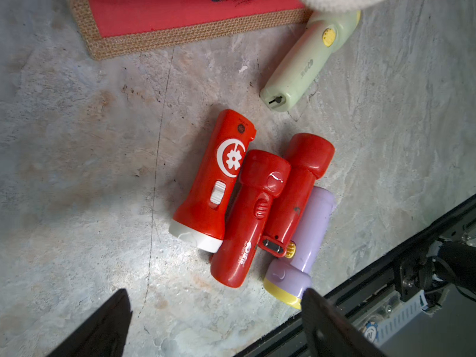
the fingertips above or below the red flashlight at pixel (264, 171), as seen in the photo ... Below.
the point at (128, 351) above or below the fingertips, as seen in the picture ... Below.
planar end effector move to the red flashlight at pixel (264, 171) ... 5 centimeters to the right, 1 centimeter up.
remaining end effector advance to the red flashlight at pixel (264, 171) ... 10 centimeters.
